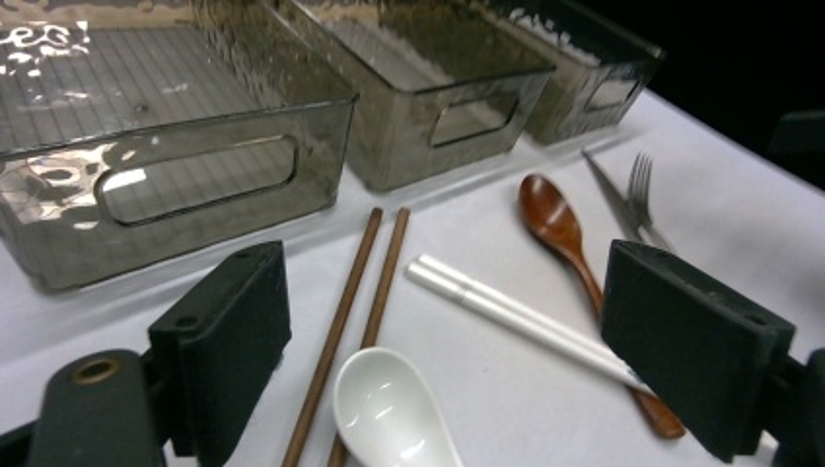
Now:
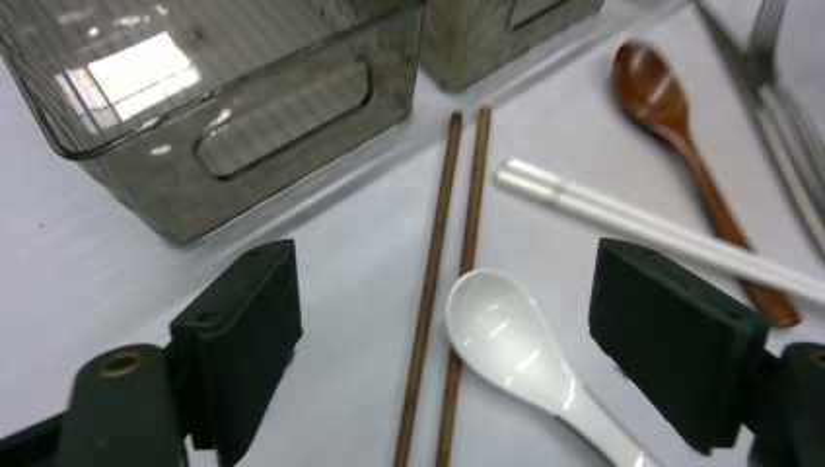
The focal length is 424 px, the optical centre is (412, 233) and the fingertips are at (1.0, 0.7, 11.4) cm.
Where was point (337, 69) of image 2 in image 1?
[263, 143]
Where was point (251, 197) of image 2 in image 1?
[152, 254]
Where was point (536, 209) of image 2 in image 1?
[442, 302]
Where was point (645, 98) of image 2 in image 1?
[545, 219]
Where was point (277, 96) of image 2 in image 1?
[198, 154]
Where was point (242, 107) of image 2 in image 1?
[159, 155]
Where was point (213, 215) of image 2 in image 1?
[101, 265]
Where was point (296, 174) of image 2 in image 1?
[207, 239]
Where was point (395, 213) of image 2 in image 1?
[303, 291]
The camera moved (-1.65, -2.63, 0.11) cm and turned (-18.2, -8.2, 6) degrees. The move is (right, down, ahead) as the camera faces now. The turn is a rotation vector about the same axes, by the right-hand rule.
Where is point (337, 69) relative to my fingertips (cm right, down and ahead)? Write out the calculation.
In image 1: (263, 143)
Lens distortion: small
Corrected for the turn = (263, 143) rotated by (18.2, 8.2, -6) degrees = (299, 9)
Parallax in y = 9 − 69 = -60 px
Pixels from centre = 9 − 233 = -224 px
Depth = (focal length × move down − pixels from centre × move ahead) ÷ parallax = (424 × (-2.63) − (-224) × 0.11) ÷ (-60) = (-1115.12 − (-24.64)) ÷ (-60) = -1090.48 ÷ (-60) = 18.2 cm
Right of the camera = (x − centre x) × depth ÷ focal length = (337 − 412) × 18.2 ÷ 424 = -3.2 cm
Down from the camera = (y − centre y) × depth ÷ focal length = (69 − 233) × 18.2 ÷ 424 = -7.0 cm
From the fingertips = (right, down, depth) − fingertips = (-3.2, -7.0, 18.2) − (1.0, 0.7, 11.4) = (-4.2, -7.7, 6.8) cm
Between the fingers? no
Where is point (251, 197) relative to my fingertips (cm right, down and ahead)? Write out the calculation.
In image 1: (152, 254)
Lens distortion: small
Corrected for the turn = (152, 254) rotated by (18.2, 8.2, -6) degrees = (221, 143)
Parallax in y = 143 − 197 = -54 px
Pixels from centre = 143 − 233 = -90 px
Depth = (focal length × move down − pixels from centre × move ahead) ÷ parallax = (424 × (-2.63) − (-90) × 0.11) ÷ (-54) = (-1115.12 − (-9.9)) ÷ (-54) = -1105.22 ÷ (-54) = 20.5 cm
Right of the camera = (x − centre x) × depth ÷ focal length = (251 − 412) × 20.5 ÷ 424 = -7.8 cm
Down from the camera = (y − centre y) × depth ÷ focal length = (197 − 233) × 20.5 ÷ 424 = -1.7 cm
From the fingertips = (right, down, depth) − fingertips = (-7.8, -1.7, 20.5) − (1.0, 0.7, 11.4) = (-8.8, -2.4, 9.1) cm
Between the fingers? no
